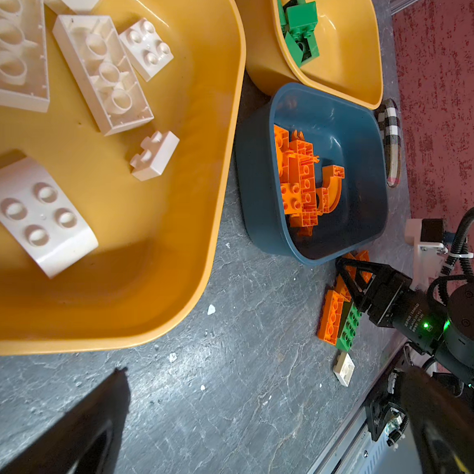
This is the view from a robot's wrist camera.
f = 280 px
Query: How far must the arm move sideways so the gripper is aligned with the green lego at pixel (350,316), in metres? Roughly is fine.
Result: Right by 0.12 m.
Query: Compute the distance along the gripper's forward axis from the finger tips to the green lego at pixel (350,316). Use metres. Roughly is fine.
Result: 0.24 m.
